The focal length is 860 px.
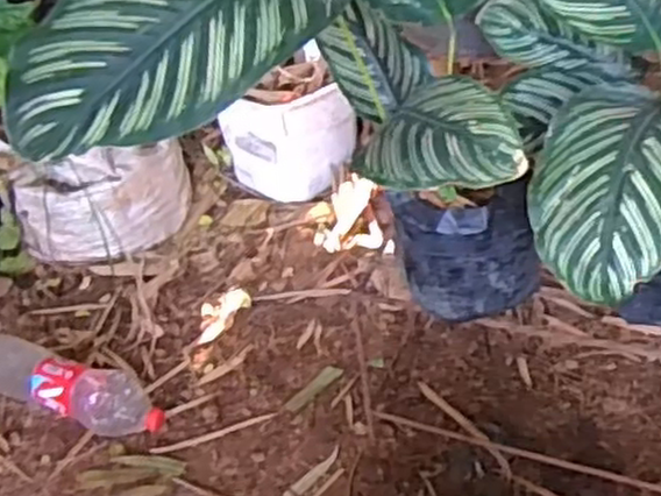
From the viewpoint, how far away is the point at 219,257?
1540 mm

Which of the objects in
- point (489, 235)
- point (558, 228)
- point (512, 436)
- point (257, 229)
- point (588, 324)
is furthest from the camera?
point (257, 229)

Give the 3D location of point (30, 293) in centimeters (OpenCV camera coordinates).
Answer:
(-53.3, 8.2, 151.6)

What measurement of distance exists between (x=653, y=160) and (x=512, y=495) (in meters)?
0.55

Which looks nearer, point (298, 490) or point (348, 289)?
point (298, 490)

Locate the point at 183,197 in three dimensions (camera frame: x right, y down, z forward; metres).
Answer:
(-0.280, -0.096, 1.626)

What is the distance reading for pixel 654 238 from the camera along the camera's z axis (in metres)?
0.63

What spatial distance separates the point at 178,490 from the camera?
45.25 inches

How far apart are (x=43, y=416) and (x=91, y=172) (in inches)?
16.44

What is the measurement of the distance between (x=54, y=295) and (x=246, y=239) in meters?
0.35

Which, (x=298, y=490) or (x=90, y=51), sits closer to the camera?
(x=90, y=51)

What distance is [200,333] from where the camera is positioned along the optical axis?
4.590ft

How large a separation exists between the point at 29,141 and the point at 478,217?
16.73 inches

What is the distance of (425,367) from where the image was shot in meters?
1.26

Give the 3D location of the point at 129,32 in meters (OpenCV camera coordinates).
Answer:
(-0.144, -0.155, 0.611)

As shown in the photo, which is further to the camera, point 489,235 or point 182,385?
point 182,385

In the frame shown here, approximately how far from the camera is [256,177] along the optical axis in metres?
1.62

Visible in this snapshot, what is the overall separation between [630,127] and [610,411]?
1.934 ft

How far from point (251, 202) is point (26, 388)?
21.70 inches

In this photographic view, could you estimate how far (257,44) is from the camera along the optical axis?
0.61 metres

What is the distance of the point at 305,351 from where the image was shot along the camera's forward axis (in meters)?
1.33

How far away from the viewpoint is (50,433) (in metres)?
1.26

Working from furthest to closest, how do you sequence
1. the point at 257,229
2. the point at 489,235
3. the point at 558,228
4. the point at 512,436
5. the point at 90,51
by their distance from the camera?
the point at 257,229
the point at 512,436
the point at 489,235
the point at 558,228
the point at 90,51
